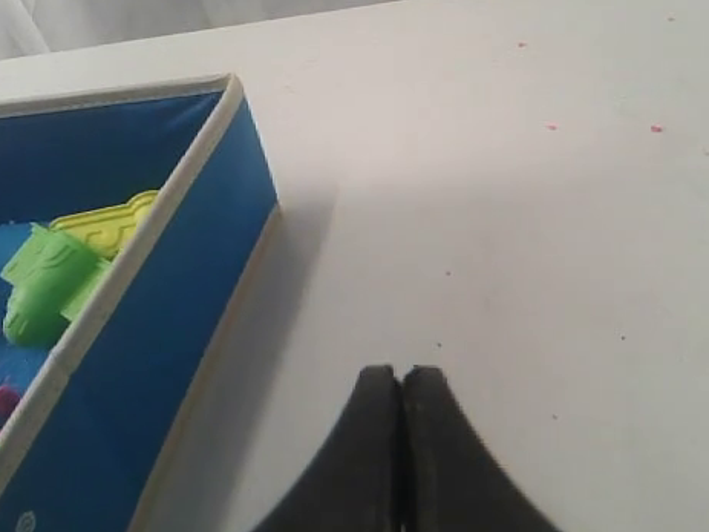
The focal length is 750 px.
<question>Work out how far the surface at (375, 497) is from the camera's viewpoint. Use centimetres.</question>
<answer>8.1 centimetres</answer>
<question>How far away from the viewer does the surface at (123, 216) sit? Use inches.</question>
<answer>14.1 inches</answer>
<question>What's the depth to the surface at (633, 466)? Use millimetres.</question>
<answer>245 millimetres</answer>
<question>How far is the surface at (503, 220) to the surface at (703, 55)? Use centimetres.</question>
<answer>21.3 centimetres</answer>
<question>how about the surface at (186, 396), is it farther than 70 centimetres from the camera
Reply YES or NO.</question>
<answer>NO</answer>
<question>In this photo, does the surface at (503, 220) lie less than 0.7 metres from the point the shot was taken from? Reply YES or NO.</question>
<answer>YES</answer>
